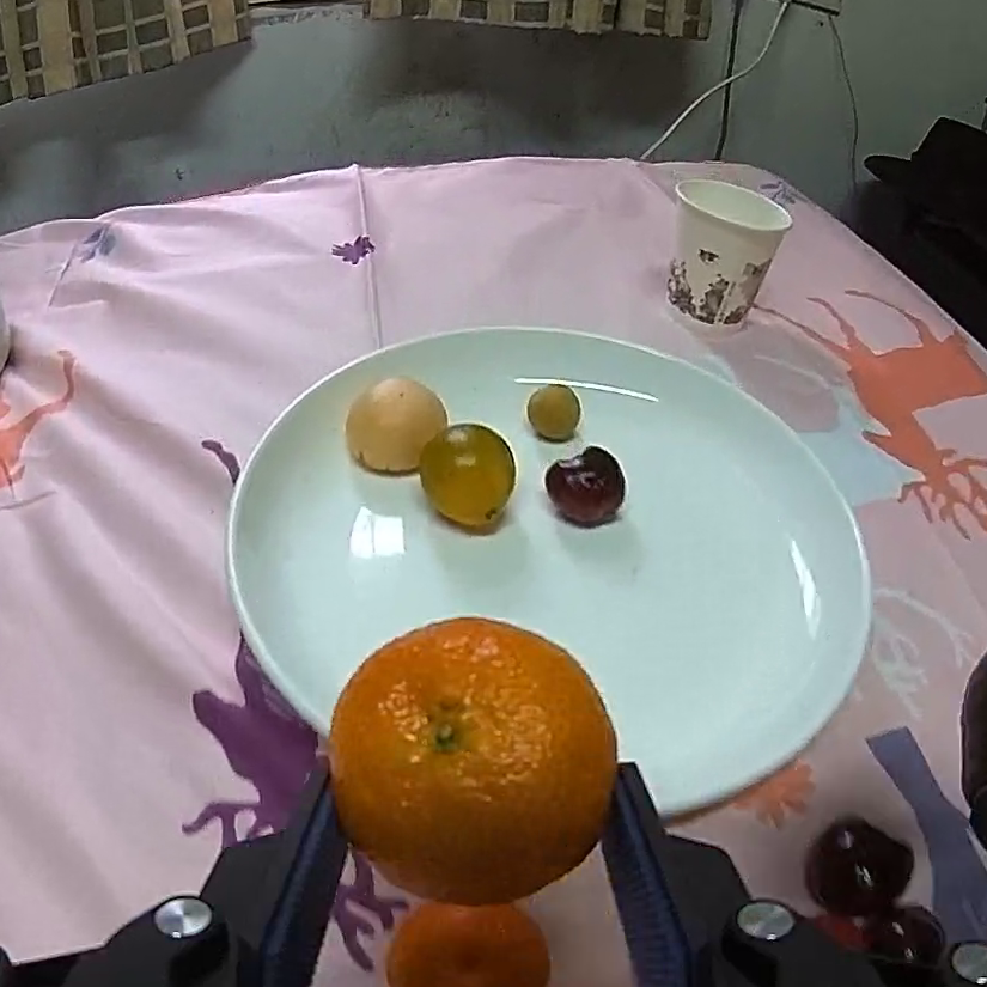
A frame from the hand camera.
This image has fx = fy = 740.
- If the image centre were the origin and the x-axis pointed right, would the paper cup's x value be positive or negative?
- positive
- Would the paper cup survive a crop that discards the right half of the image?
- no
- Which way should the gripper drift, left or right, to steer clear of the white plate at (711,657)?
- left
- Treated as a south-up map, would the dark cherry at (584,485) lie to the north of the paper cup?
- yes
